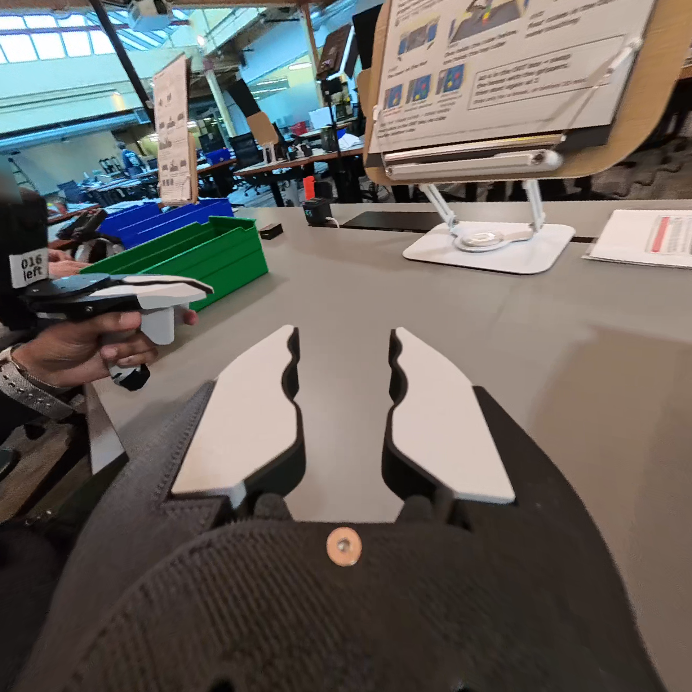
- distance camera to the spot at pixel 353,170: 2080 mm.
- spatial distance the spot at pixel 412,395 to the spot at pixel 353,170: 2363 mm.
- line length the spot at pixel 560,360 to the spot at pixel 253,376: 288 mm.
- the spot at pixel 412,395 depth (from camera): 89 mm.
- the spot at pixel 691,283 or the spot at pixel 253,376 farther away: The spot at pixel 691,283.
